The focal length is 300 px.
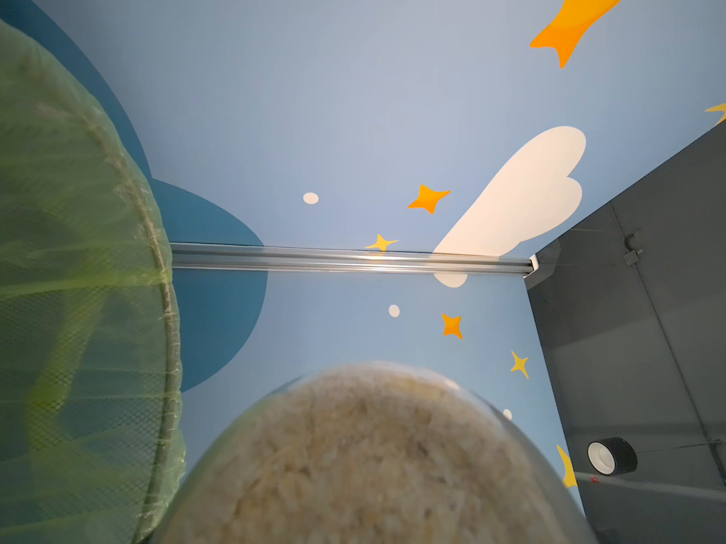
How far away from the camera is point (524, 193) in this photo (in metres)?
0.510

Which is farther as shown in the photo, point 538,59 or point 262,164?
point 262,164

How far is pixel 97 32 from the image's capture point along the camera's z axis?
27.9cm

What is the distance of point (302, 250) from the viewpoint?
585 millimetres

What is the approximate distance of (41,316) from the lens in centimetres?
19.7

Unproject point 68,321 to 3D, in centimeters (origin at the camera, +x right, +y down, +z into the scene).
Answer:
(-19.3, 3.1, 20.2)

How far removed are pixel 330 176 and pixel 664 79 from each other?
1.327ft

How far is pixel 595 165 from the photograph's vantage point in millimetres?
468

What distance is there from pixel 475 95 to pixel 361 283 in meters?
0.361

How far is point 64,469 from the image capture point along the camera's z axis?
0.194 m

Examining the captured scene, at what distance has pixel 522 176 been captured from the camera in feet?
1.559

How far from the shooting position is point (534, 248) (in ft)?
2.254

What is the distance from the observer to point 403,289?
63.7cm

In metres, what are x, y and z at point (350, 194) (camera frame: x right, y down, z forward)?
(-0.018, -0.109, 0.475)

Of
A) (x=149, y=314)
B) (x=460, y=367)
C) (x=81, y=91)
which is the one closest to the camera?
(x=81, y=91)

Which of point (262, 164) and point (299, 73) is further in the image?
point (262, 164)

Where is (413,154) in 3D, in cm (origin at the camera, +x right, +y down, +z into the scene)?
(6.8, -14.6, 41.8)

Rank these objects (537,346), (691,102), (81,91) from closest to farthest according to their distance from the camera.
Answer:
(81,91) < (691,102) < (537,346)

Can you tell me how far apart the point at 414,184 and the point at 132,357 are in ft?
1.290

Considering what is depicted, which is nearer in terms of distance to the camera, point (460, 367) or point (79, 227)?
point (79, 227)

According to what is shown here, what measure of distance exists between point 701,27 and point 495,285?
473 mm

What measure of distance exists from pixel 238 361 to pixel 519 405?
55.7 cm

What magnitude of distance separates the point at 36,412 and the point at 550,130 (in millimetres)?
565
